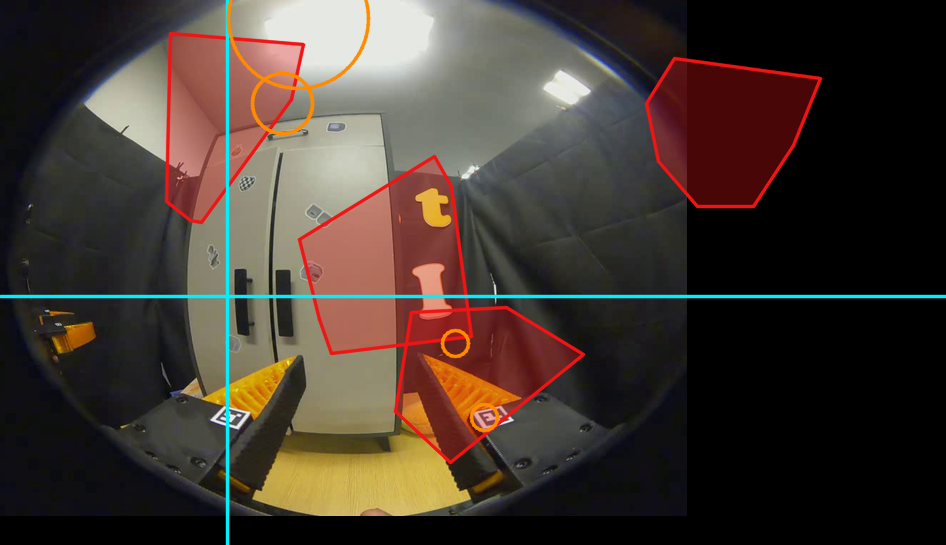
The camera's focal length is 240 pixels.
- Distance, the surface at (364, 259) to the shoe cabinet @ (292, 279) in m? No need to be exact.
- 0.16 metres
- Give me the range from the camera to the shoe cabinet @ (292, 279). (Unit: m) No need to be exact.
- 0.46 metres
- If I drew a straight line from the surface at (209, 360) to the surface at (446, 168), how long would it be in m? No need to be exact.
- 1.81 metres
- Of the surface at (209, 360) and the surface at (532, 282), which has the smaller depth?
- The surface at (209, 360)
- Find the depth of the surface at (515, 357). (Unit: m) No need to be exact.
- 0.74 metres
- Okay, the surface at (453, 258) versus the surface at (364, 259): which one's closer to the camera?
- The surface at (364, 259)
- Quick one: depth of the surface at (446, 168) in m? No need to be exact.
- 1.45 metres
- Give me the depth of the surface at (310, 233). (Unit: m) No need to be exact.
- 0.49 metres
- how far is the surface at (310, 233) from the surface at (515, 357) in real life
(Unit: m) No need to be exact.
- 1.07 metres
